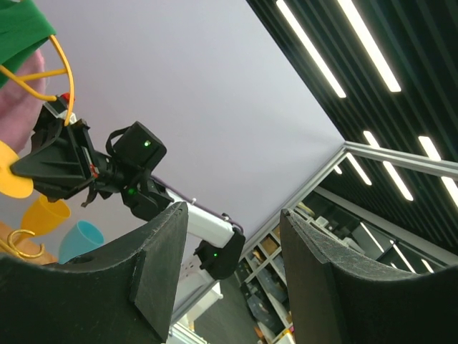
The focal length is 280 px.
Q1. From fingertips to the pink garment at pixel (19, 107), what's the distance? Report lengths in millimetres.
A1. approx 381 millimetres

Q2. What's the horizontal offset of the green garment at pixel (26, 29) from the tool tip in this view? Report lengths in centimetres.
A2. Around 25.1 centimetres to the left.

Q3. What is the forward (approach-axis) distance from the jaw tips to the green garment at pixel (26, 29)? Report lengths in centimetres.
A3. Roughly 25.5 centimetres.

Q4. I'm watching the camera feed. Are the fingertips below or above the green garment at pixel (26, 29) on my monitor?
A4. The fingertips appear below the green garment at pixel (26, 29) in the picture.

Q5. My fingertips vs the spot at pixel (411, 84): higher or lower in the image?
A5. The fingertips are lower in the image.

